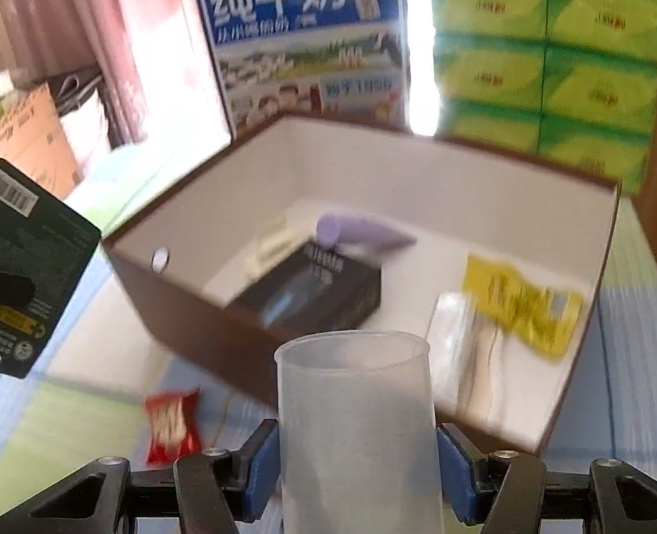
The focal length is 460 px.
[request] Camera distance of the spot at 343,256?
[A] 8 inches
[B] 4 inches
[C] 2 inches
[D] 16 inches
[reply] [D]
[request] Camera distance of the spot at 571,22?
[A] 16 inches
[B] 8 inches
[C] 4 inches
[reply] [A]
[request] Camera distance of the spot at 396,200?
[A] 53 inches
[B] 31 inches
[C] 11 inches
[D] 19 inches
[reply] [D]
